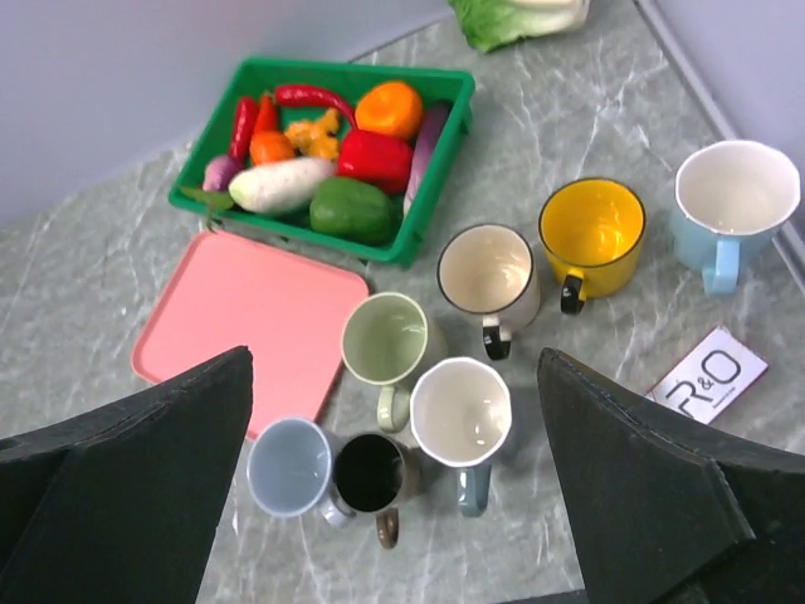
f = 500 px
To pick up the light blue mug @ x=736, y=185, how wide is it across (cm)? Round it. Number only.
8

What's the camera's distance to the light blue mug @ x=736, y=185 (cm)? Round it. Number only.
39

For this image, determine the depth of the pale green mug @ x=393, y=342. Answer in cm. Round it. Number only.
54

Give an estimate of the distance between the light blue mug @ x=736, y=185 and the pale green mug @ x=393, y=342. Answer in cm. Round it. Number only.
34

